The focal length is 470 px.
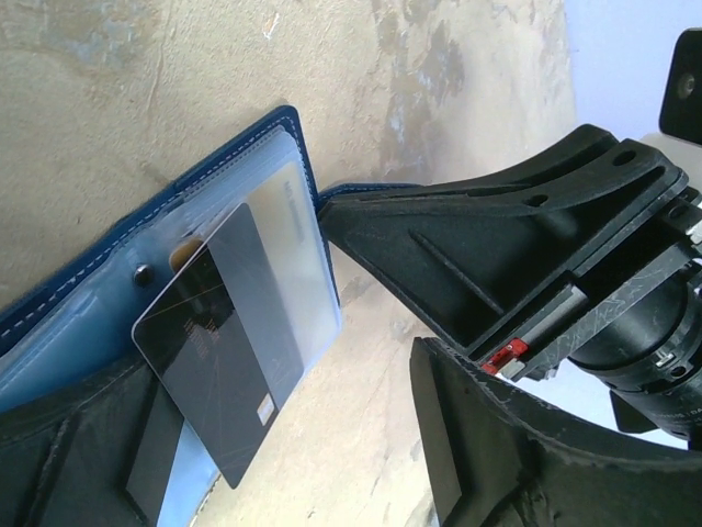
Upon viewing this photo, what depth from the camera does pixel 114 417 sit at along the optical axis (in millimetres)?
91

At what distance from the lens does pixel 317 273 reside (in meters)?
0.187

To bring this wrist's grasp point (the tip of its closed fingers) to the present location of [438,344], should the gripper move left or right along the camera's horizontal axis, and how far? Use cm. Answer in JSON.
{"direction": "right", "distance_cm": 4.1}

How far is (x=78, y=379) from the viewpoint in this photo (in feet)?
0.385

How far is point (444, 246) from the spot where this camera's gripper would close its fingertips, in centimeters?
7.4

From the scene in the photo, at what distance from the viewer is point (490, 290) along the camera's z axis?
19.1 cm

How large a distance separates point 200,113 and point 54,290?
0.064 meters

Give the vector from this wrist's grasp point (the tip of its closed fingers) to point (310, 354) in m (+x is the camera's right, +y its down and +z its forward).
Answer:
(-0.001, 0.012, 0.049)

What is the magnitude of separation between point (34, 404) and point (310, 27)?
0.147m

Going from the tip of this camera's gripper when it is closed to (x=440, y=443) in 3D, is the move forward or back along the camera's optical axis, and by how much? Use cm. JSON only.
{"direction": "back", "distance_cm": 3.1}

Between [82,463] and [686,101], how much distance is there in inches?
9.46

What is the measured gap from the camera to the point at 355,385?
0.280 metres

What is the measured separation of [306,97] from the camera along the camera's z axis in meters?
0.176

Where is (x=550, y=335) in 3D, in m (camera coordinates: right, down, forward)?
(0.076, 0.028, 0.184)

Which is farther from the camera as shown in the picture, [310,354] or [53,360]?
[310,354]

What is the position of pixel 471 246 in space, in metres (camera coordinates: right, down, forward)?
(0.047, -0.007, 0.187)

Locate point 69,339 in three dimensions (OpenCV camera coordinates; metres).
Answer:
(-0.071, 0.019, 0.114)

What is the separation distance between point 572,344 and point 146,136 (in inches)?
6.40

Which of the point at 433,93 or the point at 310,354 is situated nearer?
the point at 310,354

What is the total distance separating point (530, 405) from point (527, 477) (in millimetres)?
24

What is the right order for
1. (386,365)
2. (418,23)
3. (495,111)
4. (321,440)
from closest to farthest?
(418,23) < (321,440) < (386,365) < (495,111)

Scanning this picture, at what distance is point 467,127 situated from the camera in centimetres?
33.2

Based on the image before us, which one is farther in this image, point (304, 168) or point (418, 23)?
point (418, 23)

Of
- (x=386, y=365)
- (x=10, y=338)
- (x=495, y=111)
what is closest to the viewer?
(x=10, y=338)

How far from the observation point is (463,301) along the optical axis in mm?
194

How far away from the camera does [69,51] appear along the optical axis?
102 mm

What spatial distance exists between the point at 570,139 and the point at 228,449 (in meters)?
0.180
